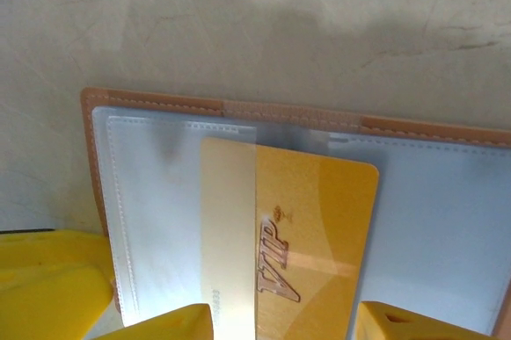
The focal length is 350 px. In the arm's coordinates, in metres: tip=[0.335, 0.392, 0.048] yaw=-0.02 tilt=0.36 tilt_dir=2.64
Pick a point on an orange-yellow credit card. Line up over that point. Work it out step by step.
Orange-yellow credit card: at (313, 206)
Going straight down, the gripper lands at: (305, 278)
Error right in the picture ≈ 0.002 m
Error up in the picture ≈ 0.026 m
Picture right, in the arm's axes = (cos(yaw), sin(yaw)) = (cos(-0.02), sin(-0.02)) = (1.000, -0.020)
Picture up, in the arm's axes = (-sin(yaw), cos(yaw)) = (0.020, 1.000)
Move = error right × picture right + error up × picture up = 0.002 × (1.000, -0.020) + 0.026 × (0.020, 1.000) = (0.003, 0.026) m
Goal = tip + move = (0.335, 0.392) + (0.003, 0.026) = (0.338, 0.418) m
Distance to move = √(0.003² + 0.026²) = 0.026 m
Already lined up (within 0.02 m)? 0.026 ≥ 0.02, so no
